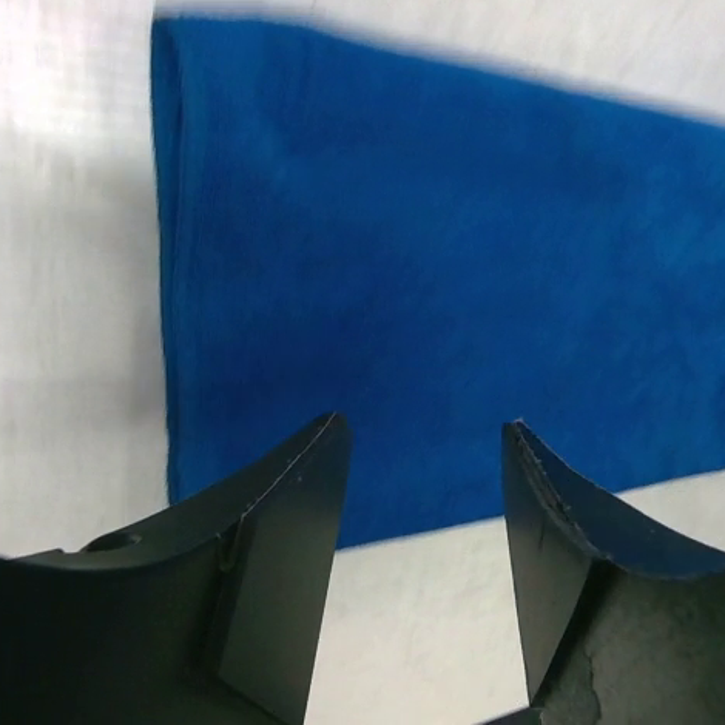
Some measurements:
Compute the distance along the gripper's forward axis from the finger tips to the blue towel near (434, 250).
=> 8.1 cm
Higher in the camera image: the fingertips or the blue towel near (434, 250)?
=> the blue towel near (434, 250)
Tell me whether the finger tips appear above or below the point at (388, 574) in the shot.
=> above
